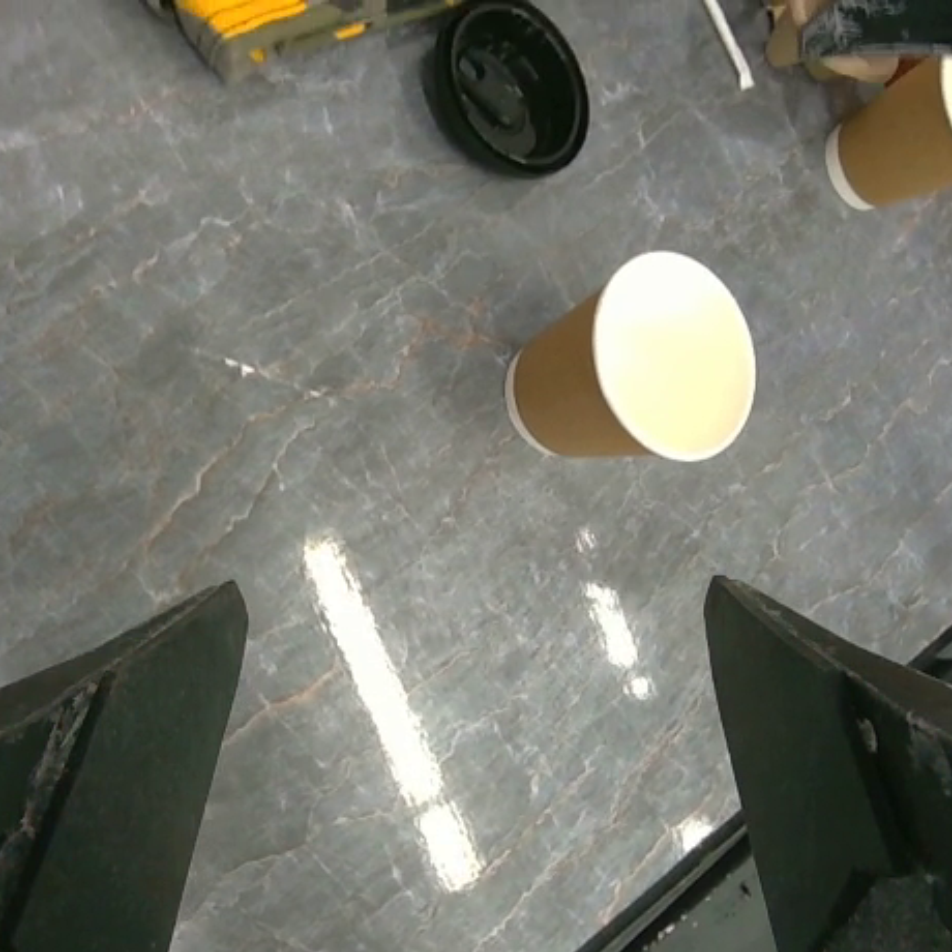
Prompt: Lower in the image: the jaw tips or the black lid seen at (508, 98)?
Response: The jaw tips

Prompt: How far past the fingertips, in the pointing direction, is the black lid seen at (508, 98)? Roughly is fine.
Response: 0.34 m

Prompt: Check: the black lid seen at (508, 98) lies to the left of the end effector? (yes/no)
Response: No

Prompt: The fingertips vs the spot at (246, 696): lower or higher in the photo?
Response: Higher

